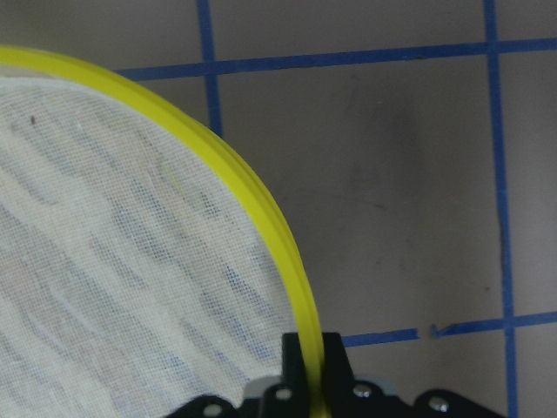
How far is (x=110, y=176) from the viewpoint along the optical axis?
16.2 cm

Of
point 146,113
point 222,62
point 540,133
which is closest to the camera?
point 146,113

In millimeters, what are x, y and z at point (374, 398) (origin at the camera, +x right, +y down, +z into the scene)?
(25, 52, 110)

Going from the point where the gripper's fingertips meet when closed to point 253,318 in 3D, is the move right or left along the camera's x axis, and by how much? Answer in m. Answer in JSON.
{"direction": "left", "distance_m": 0.023}

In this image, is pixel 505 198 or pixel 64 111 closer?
pixel 64 111

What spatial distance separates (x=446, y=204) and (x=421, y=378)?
0.513 feet

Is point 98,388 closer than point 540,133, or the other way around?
point 98,388

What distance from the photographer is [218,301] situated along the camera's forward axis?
0.543 feet

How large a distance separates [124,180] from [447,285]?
0.960 feet

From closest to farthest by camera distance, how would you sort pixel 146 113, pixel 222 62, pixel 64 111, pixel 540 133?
pixel 146 113, pixel 64 111, pixel 222 62, pixel 540 133

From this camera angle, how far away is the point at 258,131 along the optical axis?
33.0 cm

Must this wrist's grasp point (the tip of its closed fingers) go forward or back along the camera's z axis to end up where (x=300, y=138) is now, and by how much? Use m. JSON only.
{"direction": "forward", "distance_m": 0.174}

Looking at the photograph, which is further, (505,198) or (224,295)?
(505,198)

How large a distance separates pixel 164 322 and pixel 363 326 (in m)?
0.226

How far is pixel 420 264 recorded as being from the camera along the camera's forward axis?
349 mm

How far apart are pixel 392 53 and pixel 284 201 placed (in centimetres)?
15.1

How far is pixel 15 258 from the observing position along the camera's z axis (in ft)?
0.537

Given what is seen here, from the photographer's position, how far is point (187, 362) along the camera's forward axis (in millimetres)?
168

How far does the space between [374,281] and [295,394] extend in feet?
0.811

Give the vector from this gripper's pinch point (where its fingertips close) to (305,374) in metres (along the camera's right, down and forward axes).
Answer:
(-0.004, -0.007, -0.032)

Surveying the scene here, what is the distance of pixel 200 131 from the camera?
12.9cm

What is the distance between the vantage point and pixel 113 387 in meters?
0.170

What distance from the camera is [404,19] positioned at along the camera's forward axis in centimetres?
33.1

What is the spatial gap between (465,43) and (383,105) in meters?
0.087

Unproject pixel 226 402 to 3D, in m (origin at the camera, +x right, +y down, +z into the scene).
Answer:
(-0.015, 0.052, 0.107)

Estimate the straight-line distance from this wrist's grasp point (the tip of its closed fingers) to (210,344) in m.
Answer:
0.042

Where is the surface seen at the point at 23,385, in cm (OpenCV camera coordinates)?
(-10.9, 7.5, 16.7)
